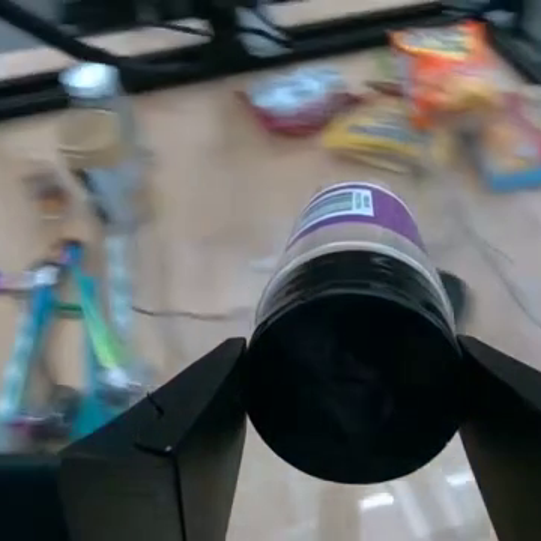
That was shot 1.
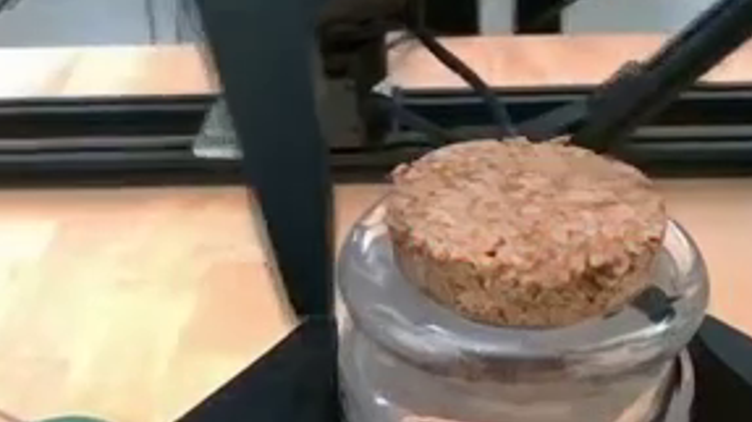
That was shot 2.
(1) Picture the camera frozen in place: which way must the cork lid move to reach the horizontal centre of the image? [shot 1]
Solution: right
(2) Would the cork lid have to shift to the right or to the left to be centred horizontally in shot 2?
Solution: left
